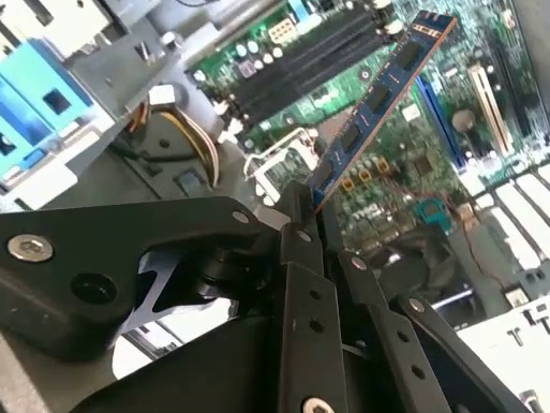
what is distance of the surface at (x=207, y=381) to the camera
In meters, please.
Its depth is about 0.068 meters.
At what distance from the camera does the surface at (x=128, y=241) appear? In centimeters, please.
I'd say 8.3 centimeters.
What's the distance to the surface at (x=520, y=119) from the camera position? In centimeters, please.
The depth is 36.3 centimeters.
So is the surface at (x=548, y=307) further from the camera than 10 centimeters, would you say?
yes
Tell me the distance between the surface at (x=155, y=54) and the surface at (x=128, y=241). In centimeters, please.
Best guess: 27.7 centimeters.
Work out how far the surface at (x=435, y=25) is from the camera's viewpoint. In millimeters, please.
130 millimeters from the camera.
